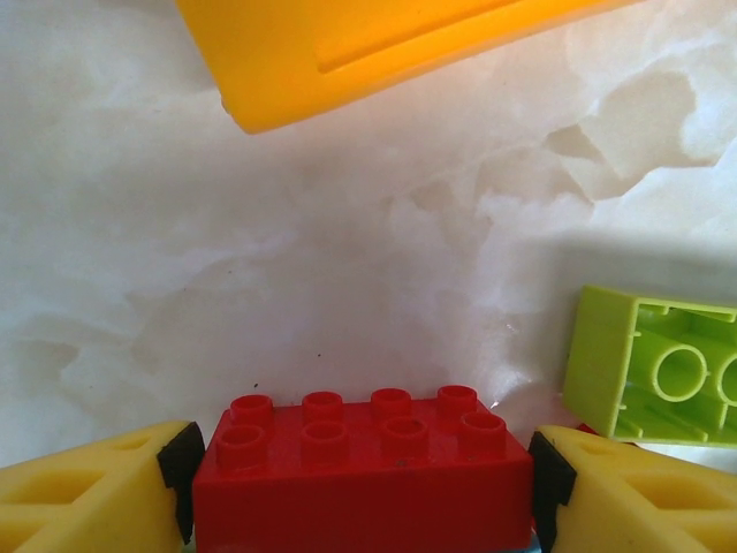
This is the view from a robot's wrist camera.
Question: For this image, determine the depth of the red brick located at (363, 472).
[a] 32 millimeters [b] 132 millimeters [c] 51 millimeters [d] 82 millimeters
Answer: d

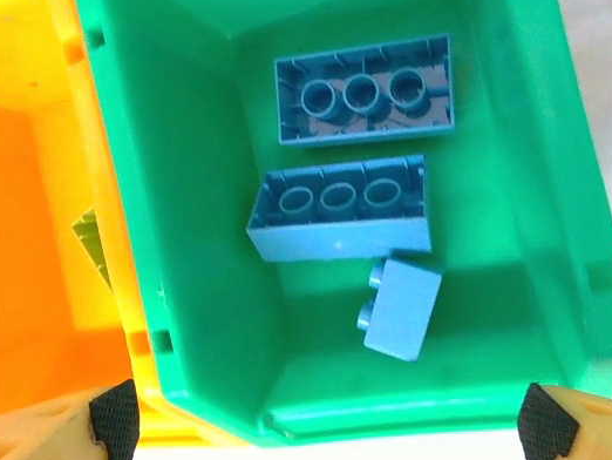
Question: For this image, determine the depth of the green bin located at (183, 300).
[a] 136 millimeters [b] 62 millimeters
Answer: a

